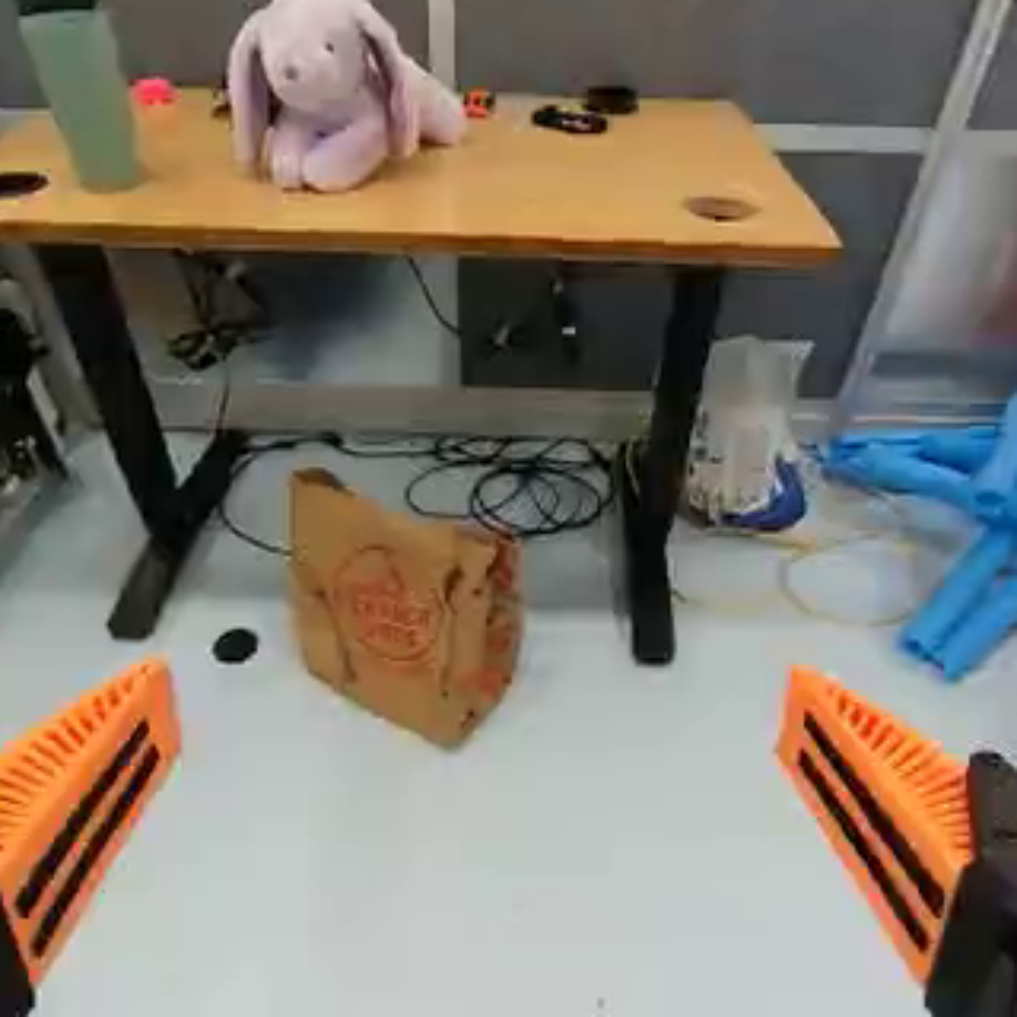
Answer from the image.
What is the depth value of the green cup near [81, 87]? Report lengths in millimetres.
Depth: 777 mm.
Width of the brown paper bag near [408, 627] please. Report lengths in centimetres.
Probably around 36.4 cm.
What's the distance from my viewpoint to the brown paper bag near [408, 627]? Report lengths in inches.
Around 42.8 in.
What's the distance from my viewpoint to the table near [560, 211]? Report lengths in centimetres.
Its depth is about 84.2 cm.
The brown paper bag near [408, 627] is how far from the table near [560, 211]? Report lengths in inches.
Around 23.2 in, point to point.
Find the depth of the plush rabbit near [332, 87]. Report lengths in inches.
Around 31.8 in.
